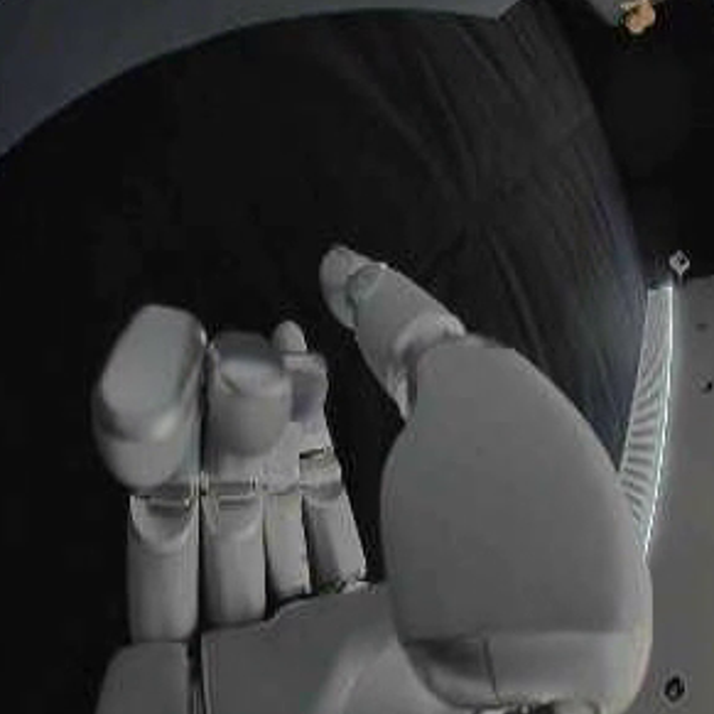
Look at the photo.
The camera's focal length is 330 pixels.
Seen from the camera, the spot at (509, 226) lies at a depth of 995 millimetres.
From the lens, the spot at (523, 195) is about 1077 millimetres away.
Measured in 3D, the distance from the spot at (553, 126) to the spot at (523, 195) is 607 millimetres.
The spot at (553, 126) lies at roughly 1319 millimetres from the camera.
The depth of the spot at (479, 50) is 1036 millimetres.
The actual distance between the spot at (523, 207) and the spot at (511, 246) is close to 187 millimetres.
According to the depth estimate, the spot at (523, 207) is 1063 millimetres from the camera.
